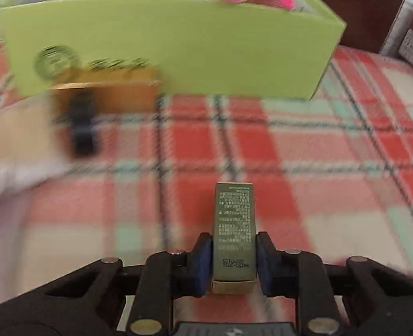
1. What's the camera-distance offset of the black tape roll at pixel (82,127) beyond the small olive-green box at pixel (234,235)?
Approximately 4.4 cm.
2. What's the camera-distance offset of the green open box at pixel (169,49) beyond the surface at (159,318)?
Approximately 14.6 cm.
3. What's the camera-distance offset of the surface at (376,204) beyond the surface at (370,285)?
Approximately 14.0 cm.
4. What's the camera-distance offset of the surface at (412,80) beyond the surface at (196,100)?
Approximately 11.2 cm.
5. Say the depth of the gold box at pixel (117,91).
Approximately 20.9 cm.
